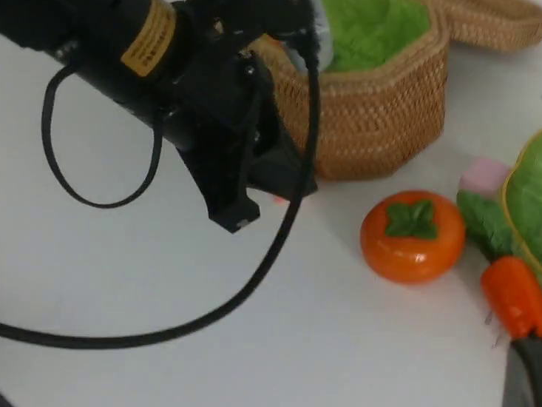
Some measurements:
The photo places pixel (374, 342) at a depth of 53 cm.
The camera sees the wicker basket at (380, 120) at a depth of 59 cm.
In this photo, of pixel (369, 356) and pixel (336, 162), the one closer to the camera is pixel (369, 356).
Checking pixel (219, 293) against pixel (152, 106), the one with less depth is pixel (152, 106).
The distance between the lens and pixel (406, 40) is 66 cm.
The z-distance from the camera to pixel (344, 92) is 56 cm.
The real-world distance between the wicker basket at (380, 120) and pixel (152, 106) is approximately 29 cm.
